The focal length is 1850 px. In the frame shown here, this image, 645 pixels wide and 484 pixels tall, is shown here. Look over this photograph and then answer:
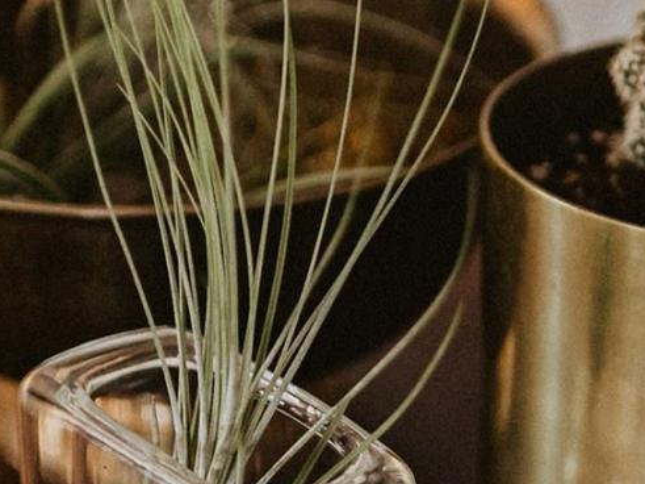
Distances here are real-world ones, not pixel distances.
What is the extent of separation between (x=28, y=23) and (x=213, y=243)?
40cm

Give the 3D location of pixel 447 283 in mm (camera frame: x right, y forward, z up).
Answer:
(44, 647, -15)

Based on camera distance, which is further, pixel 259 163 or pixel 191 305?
pixel 259 163

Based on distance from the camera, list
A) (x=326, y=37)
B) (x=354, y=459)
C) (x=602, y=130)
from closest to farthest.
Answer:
(x=354, y=459), (x=602, y=130), (x=326, y=37)

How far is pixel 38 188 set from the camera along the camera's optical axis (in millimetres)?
704

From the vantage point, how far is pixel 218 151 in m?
0.72

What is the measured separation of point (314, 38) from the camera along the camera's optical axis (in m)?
0.89

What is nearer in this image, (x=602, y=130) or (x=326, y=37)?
(x=602, y=130)

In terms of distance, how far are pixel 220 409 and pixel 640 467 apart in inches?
5.0

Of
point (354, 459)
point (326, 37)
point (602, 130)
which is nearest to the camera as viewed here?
point (354, 459)

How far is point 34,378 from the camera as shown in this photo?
0.55m

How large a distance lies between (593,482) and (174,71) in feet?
0.58

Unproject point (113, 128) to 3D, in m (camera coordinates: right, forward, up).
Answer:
(-0.08, 0.75, 0.05)

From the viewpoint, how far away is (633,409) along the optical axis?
21.2 inches

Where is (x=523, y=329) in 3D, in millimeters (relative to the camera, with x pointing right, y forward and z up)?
(62, 569, -27)

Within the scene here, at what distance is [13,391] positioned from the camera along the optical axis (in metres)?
0.75

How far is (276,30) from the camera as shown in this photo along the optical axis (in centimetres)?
89

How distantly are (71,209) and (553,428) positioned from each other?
178mm

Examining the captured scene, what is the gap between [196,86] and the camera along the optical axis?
51 cm

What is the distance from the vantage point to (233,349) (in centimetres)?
52

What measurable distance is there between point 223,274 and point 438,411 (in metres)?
0.27

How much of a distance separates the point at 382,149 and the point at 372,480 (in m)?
0.28
